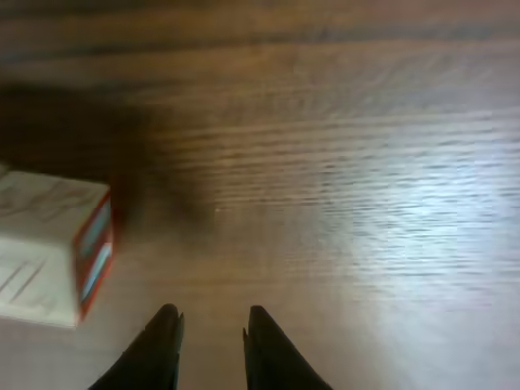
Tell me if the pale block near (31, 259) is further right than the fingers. No.
